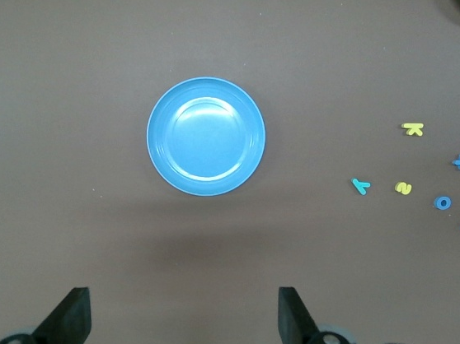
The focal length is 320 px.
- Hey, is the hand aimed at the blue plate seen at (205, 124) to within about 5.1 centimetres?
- No.
